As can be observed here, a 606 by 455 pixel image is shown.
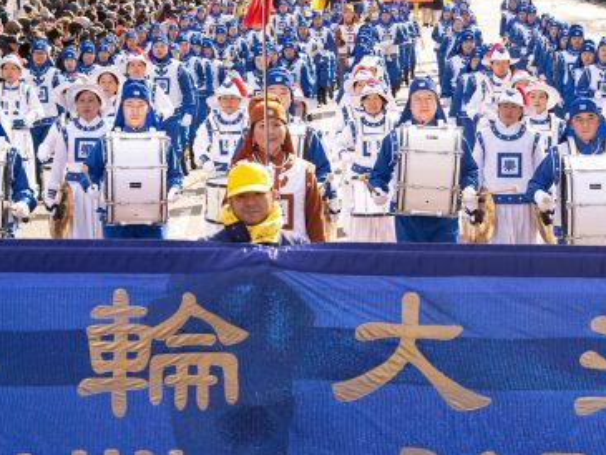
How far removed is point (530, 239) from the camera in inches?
474

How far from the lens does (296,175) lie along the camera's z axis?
10.2 meters

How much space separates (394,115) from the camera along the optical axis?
1432 centimetres

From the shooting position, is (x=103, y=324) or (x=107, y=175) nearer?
(x=103, y=324)

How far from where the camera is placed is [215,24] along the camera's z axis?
3027 centimetres

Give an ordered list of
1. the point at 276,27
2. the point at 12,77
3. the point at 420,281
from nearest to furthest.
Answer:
1. the point at 420,281
2. the point at 12,77
3. the point at 276,27

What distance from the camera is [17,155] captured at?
1139 centimetres

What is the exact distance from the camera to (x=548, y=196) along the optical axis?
11.4 metres

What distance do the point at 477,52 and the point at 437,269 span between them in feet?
57.2

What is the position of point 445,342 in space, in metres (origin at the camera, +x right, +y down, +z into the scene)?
(0.56, 0.46, 6.83)

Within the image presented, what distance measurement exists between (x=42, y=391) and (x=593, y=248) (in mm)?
2268

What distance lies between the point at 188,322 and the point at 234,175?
902mm

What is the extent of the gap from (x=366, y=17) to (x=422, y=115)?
24171 millimetres

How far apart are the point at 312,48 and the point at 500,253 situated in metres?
23.6

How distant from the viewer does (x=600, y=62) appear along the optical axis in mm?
21010

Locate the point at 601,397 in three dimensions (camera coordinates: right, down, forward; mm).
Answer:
(1180, 673, 6841)

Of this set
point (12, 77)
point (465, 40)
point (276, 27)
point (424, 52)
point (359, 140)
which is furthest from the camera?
point (424, 52)

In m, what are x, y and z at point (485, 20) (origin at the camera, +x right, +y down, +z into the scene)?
(6.07, -6.87, 57.58)

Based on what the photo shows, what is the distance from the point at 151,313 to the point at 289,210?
339 centimetres

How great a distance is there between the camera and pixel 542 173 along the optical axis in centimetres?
1163

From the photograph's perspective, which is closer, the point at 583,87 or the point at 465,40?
the point at 583,87

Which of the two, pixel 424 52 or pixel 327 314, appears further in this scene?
pixel 424 52

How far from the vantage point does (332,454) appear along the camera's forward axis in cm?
685
